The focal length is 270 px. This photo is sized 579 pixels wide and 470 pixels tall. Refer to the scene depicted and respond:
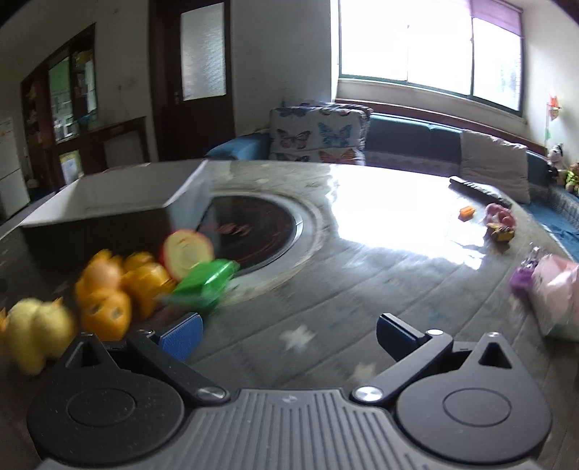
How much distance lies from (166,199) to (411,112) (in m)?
2.147

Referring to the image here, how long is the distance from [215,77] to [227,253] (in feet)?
8.189

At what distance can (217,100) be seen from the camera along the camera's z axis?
2.099m

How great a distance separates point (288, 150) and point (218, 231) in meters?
1.381

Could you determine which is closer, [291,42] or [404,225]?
[404,225]

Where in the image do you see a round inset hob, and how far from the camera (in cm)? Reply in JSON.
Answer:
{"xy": [261, 228], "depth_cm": 40.3}

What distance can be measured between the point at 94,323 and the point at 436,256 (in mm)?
402

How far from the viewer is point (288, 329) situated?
0.238 meters

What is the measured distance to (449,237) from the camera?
1.238ft

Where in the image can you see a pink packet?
(557, 297)

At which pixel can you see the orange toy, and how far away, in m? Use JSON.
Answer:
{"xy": [115, 285], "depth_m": 0.222}

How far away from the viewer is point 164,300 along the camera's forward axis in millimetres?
232

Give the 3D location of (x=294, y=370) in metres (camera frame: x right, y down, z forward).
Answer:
(0.004, 0.096, 0.202)

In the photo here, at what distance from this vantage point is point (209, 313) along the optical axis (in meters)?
0.250

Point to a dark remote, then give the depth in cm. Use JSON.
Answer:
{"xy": [478, 192], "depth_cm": 53.0}

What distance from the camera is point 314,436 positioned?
0.142 feet

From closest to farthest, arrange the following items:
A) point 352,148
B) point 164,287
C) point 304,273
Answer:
point 164,287 → point 304,273 → point 352,148

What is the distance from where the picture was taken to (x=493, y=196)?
0.499m

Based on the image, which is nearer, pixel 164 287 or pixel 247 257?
pixel 164 287

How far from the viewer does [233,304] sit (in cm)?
26.5

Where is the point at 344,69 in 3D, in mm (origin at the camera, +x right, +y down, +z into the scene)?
(534, -1766, 2156)
